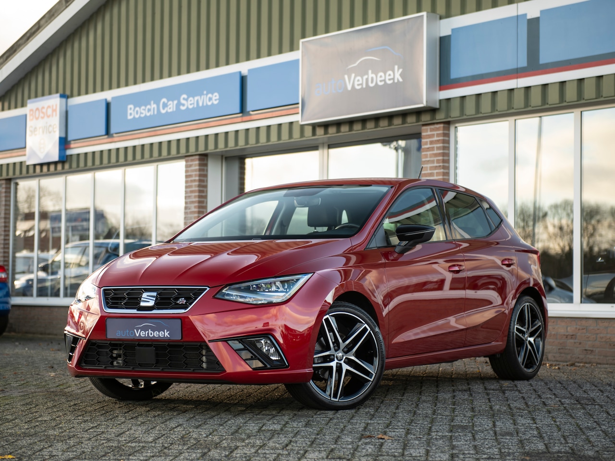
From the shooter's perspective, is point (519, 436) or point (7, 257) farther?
point (7, 257)

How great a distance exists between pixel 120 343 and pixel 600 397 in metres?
3.66

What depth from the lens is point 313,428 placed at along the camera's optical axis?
15.8 feet

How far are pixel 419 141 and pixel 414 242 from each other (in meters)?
5.52

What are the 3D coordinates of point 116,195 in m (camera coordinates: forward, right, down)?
(15.20, -3.58, -0.66)

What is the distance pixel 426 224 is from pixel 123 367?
2.58 metres

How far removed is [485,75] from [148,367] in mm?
6456

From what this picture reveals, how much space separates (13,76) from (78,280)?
184 inches

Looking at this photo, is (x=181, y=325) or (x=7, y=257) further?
(x=7, y=257)

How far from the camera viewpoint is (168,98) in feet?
45.6

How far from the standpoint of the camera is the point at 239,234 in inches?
242

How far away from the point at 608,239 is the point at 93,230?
32.2ft

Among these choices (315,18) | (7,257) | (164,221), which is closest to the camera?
(315,18)

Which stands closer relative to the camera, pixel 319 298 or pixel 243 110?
pixel 319 298

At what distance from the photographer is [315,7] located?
1198 centimetres

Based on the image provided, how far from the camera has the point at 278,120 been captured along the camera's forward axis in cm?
1233

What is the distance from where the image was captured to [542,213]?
9.88m

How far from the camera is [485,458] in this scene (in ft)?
13.3

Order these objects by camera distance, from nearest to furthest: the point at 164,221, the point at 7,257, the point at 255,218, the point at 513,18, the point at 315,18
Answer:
the point at 255,218
the point at 513,18
the point at 315,18
the point at 164,221
the point at 7,257

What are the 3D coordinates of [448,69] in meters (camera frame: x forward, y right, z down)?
(10.33, 1.80, -2.04)

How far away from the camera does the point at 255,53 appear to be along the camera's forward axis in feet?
41.9

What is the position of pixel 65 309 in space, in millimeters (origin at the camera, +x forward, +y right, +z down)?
(15484, -4606, 1496)

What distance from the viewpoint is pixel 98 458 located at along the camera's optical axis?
13.5 feet
